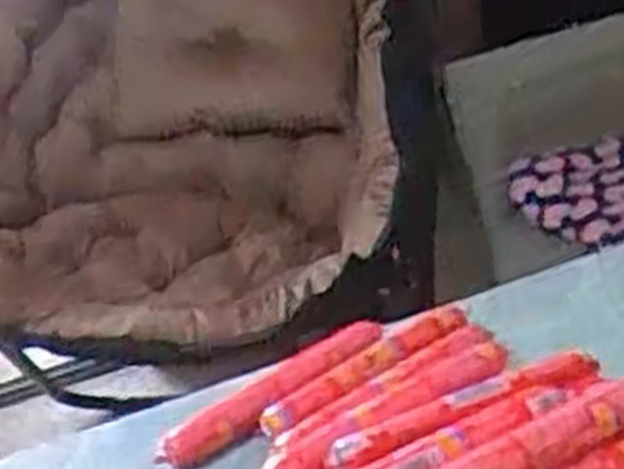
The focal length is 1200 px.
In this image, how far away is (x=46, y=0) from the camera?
1.573 metres

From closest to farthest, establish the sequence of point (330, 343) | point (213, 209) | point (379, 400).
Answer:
point (379, 400), point (330, 343), point (213, 209)

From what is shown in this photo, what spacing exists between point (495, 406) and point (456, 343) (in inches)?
3.96

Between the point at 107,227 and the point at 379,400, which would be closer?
the point at 379,400

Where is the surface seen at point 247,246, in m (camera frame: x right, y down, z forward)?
(-0.086, 0.015, 1.585)

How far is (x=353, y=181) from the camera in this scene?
5.040 feet

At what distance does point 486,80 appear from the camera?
5.094 ft

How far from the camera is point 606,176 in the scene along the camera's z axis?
1.397 metres

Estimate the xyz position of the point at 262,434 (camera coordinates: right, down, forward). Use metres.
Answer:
(-0.025, 0.099, 0.598)

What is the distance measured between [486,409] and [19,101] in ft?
3.999

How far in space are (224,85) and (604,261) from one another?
974 millimetres

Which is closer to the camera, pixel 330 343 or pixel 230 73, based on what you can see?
pixel 330 343

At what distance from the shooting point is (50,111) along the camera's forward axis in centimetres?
164.9

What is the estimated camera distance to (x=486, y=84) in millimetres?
1557

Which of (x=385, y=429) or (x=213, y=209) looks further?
(x=213, y=209)

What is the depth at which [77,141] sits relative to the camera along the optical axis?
165.6 cm

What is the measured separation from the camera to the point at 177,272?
5.314ft

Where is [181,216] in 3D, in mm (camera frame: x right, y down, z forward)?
(-179, -24, 1636)

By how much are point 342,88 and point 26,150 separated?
438 mm

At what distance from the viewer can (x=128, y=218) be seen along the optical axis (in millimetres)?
1659

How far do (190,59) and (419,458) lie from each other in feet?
3.994

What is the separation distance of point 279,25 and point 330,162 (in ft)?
0.674

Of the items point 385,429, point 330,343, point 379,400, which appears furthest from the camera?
point 330,343
